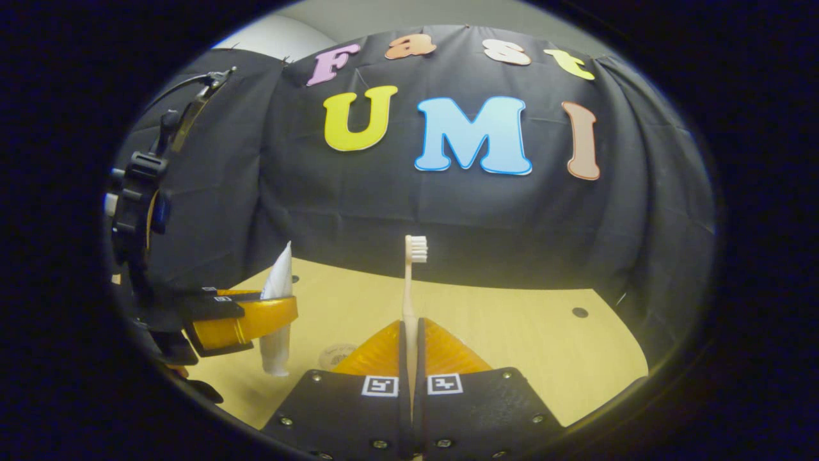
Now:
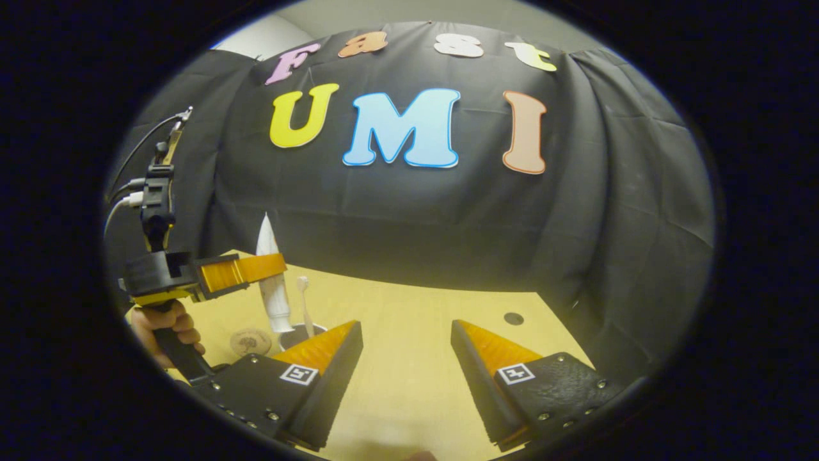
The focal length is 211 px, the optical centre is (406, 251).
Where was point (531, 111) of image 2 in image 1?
[585, 120]
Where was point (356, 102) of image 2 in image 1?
[420, 106]
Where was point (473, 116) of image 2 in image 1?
[539, 125]
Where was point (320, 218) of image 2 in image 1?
[393, 223]
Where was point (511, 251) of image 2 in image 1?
[574, 252]
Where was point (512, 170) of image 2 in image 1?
[575, 177]
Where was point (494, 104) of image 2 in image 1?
[554, 113]
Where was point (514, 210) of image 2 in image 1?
[576, 215]
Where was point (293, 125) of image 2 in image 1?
[352, 128]
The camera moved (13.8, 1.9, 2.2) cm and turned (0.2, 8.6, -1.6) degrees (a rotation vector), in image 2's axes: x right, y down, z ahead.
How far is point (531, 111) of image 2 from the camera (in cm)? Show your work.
Same point in image 1: (585, 120)
Lens distortion: too large to triangulate
Depth ≈ 40.0 cm
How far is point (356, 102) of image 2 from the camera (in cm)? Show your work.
Same point in image 1: (420, 106)
Lens distortion: too large to triangulate
Depth ≈ 49.2 cm
